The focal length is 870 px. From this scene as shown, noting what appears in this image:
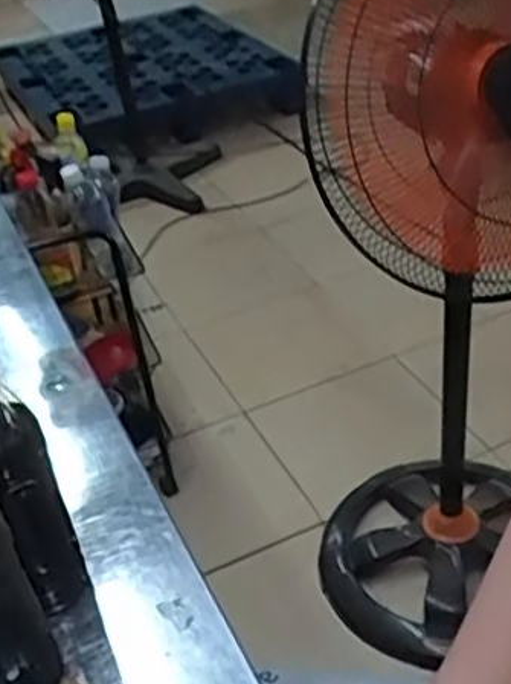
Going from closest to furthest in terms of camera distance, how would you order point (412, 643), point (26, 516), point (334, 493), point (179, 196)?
point (26, 516)
point (412, 643)
point (334, 493)
point (179, 196)

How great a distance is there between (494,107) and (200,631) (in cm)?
59.2

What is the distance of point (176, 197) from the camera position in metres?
2.69

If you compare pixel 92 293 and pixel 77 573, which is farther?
pixel 92 293

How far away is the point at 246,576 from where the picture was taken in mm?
1491

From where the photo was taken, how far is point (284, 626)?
1402 millimetres

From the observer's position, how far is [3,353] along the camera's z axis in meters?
0.92

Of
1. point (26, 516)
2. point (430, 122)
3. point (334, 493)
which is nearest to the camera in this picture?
point (26, 516)

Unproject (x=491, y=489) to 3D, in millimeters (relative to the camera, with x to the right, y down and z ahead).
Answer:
(433, 269, 1548)

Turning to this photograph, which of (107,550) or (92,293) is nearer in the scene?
(107,550)

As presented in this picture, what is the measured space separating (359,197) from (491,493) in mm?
736

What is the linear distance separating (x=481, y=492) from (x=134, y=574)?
1024 mm

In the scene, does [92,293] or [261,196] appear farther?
[261,196]

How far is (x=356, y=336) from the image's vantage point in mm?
2116

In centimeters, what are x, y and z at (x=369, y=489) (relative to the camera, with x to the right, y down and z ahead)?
(21.5, 27.7, 160.8)

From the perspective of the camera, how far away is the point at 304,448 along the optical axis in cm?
189.3

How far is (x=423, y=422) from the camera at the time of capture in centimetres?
194.0

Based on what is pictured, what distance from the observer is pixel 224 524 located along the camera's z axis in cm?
175.7

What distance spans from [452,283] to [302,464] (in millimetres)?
812

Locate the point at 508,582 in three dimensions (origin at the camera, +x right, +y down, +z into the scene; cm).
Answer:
(13.3, 12.6, 44.0)

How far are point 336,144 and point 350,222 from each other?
12.8cm

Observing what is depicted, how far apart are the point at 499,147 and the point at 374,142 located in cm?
14.3

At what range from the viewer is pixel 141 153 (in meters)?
2.78
